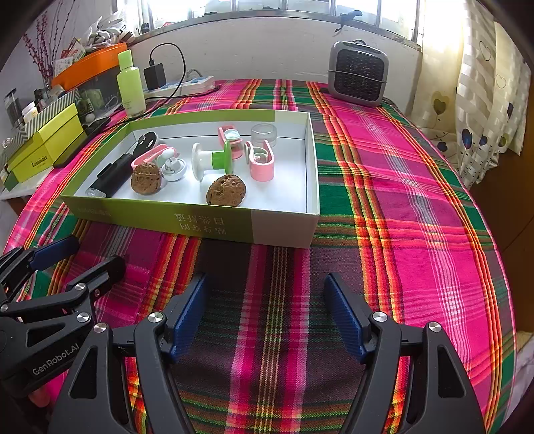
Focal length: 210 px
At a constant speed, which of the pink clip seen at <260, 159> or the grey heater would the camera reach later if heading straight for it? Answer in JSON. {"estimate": "the grey heater"}
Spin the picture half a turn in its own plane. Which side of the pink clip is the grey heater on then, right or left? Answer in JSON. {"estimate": "left"}
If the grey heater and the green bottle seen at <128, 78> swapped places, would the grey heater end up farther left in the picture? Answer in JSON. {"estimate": "yes"}
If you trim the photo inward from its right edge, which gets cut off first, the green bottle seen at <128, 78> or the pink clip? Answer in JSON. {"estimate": "the pink clip"}
